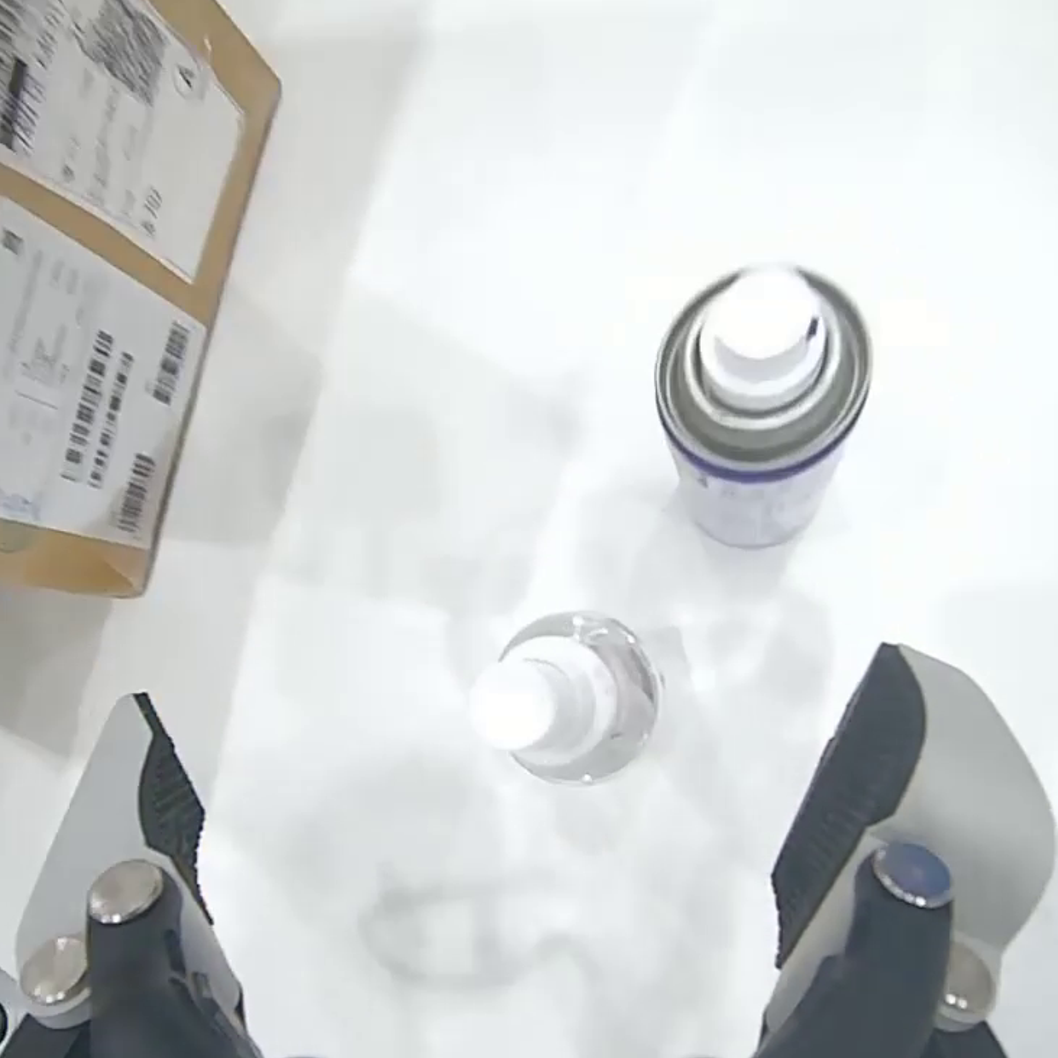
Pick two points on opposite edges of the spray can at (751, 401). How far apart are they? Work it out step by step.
True size ≈ 4.5 cm
Opposite edges: (657, 360), (845, 442)
Size in the image = √((845 - 657)² + (442 - 360)²) = 205 px
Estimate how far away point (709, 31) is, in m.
0.241
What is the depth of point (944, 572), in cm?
21.8
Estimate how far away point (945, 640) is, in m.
0.218
